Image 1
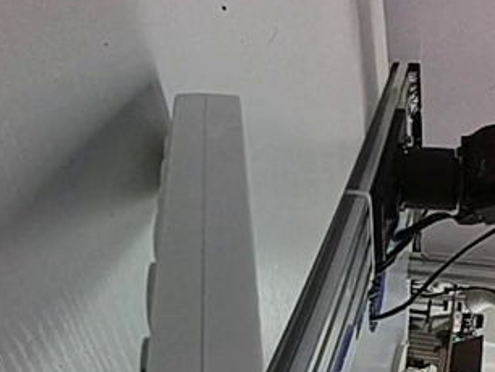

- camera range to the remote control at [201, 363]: 0.086 meters.
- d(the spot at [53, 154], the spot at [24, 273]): 0.028 meters.
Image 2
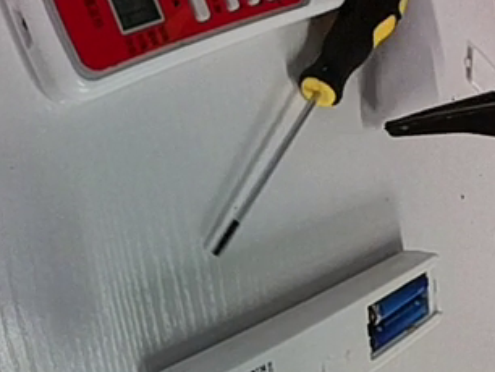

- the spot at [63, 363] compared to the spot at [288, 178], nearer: The spot at [63, 363].
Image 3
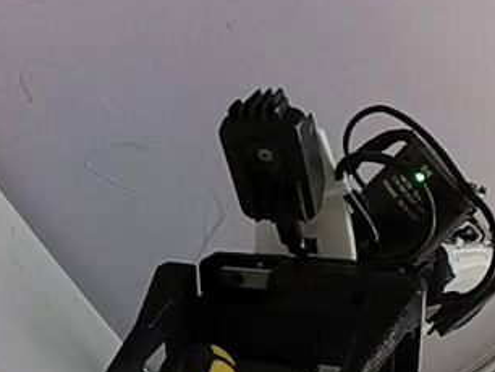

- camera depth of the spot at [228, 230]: 0.760 meters.
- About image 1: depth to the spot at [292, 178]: 0.291 meters.
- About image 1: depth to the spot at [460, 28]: 0.617 meters.
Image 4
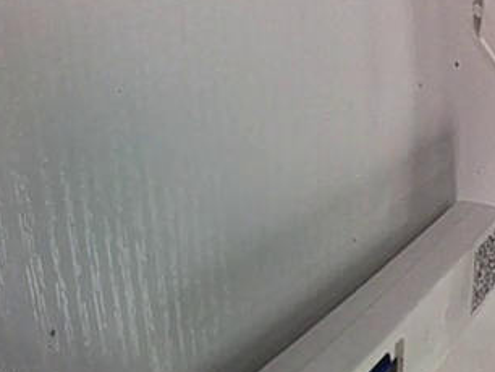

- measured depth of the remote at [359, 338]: 0.132 meters.
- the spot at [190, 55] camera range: 0.100 meters.
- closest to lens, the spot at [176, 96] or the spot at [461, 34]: The spot at [176, 96].
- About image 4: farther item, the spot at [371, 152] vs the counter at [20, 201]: The spot at [371, 152].
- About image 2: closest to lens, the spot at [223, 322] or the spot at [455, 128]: The spot at [223, 322].
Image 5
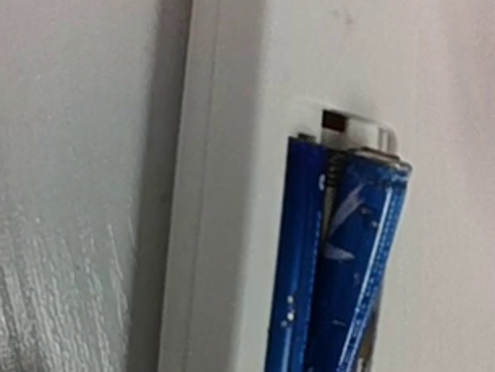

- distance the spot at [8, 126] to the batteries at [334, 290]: 0.052 meters.
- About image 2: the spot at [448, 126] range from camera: 0.220 meters.
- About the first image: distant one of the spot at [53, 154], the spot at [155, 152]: The spot at [155, 152].
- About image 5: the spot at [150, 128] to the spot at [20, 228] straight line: 0.025 meters.
